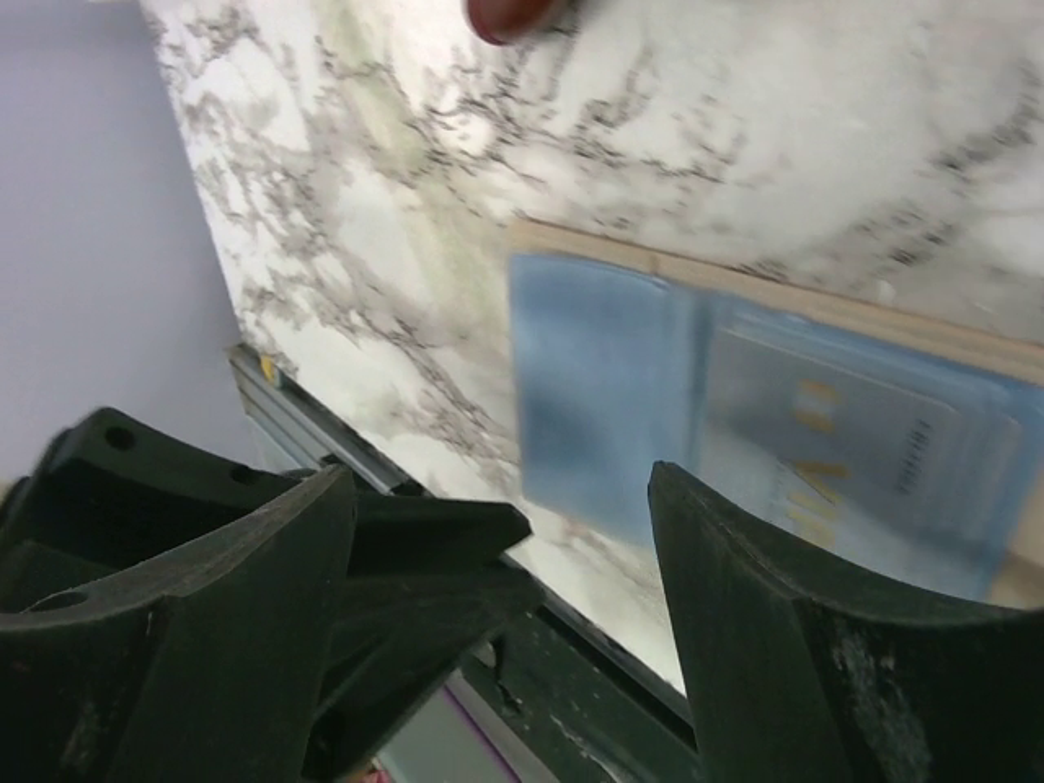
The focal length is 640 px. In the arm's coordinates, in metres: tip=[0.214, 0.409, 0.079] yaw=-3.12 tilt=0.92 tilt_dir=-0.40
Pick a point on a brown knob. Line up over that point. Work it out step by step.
Brown knob: pixel (501, 23)
Spot straight below the gripper: (665, 393)
Error right in the image ≈ -0.047 m
Error up in the image ≈ 0.092 m
Image right, in the arm's axes = (cos(yaw), sin(yaw)) = (cos(-3.12), sin(-3.12)) = (-1.000, -0.022)
Image up, in the arm's axes = (-sin(yaw), cos(yaw)) = (0.022, -1.000)
Move = error right × image right + error up × image up = -0.047 × (-1.000, -0.022) + 0.092 × (0.022, -1.000) = (0.049, -0.091) m
New position = tip + move = (0.214, 0.409) + (0.049, -0.091) = (0.263, 0.318) m
Length of the move = √(0.049² + (-0.091)²) = 0.103 m
Lined up already (within 0.02 m)? 0.103 ≥ 0.02, so no
